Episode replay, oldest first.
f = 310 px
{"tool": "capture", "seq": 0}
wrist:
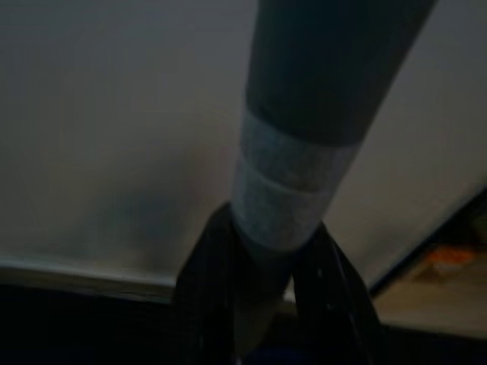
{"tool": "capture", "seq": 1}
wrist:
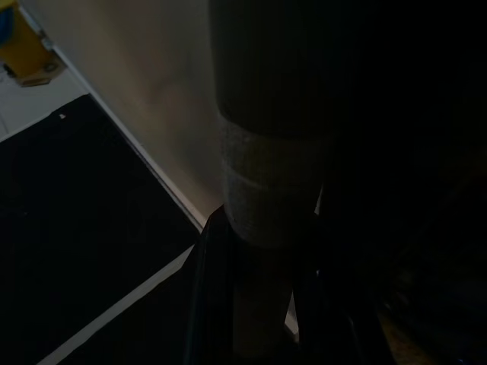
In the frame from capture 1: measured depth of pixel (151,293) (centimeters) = 68.5
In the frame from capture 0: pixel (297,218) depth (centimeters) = 6.6
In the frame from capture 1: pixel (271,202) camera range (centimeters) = 6.7
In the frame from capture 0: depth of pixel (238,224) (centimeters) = 7.4
